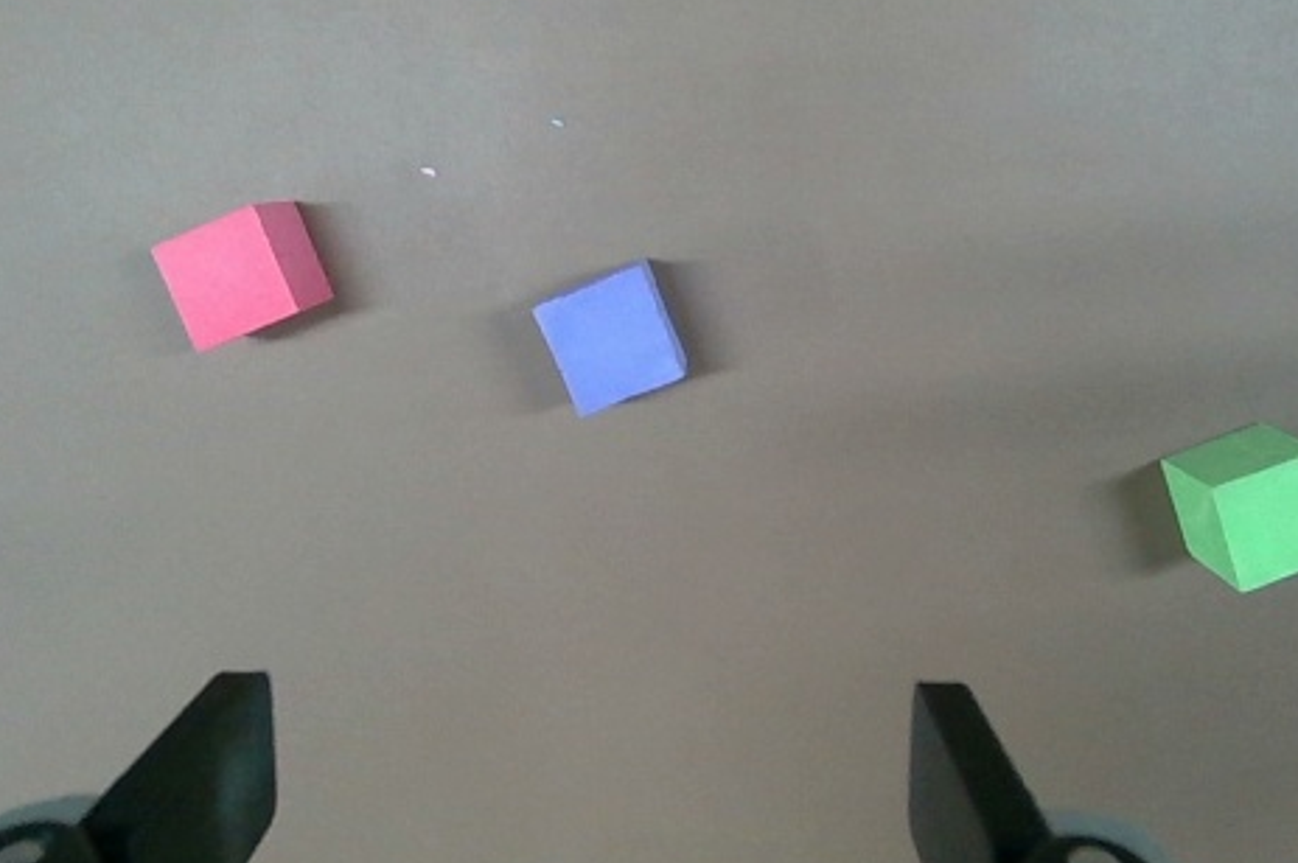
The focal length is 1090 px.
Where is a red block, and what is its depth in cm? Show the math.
Location: (239, 273)
Edge pixels: (176, 301), (310, 243)
Apparent size = sqrt((310 - 176)**2 + (301 - 243)**2) = 146 px
Physical size ~ 7.4 cm
Depth = focal length * physical size / apparent size = 1090 * 7.4 / 146 = 55.2 cm
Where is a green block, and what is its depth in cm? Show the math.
Location: (1254, 497)
Edge pixels: (1231, 432), (1280, 578)
Apparent size = sqrt((1280 - 1231)**2 + (578 - 432)**2) = 154 px
Physical size ~ 8.3 cm
Depth = focal length * physical size / apparent size = 1090 * 8.3 / 154 = 58.7 cm
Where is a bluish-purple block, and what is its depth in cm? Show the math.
Location: (606, 329)
Edge pixels: (590, 284), (633, 397)
Apparent size = sqrt((633 - 590)**2 + (397 - 284)**2) = 121 px
Physical size ~ 6.2 cm
Depth = focal length * physical size / apparent size = 1090 * 6.2 / 121 = 55.9 cm
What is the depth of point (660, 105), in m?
0.599
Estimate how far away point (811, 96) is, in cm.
59.6
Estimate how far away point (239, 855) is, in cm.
13.9
